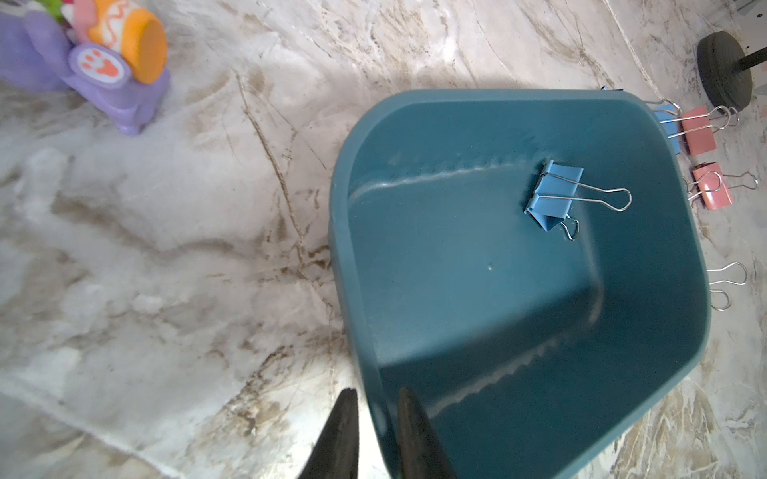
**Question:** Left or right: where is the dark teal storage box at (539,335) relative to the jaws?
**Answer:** right

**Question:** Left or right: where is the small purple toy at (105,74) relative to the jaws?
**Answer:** left

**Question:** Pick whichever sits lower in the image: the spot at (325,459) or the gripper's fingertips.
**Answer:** the spot at (325,459)

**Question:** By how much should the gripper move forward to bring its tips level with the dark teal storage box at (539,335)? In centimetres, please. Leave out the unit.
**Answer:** 8.8

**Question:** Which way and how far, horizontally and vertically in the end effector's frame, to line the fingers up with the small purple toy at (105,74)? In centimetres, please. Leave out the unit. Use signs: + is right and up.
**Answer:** [-9.6, 9.6]

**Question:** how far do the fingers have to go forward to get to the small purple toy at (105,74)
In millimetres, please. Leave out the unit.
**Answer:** 48

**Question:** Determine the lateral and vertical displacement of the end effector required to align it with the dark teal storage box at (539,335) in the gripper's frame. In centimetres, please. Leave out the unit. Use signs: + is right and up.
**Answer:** [11.8, -5.6]

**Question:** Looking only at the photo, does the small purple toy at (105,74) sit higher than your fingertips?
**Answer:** yes

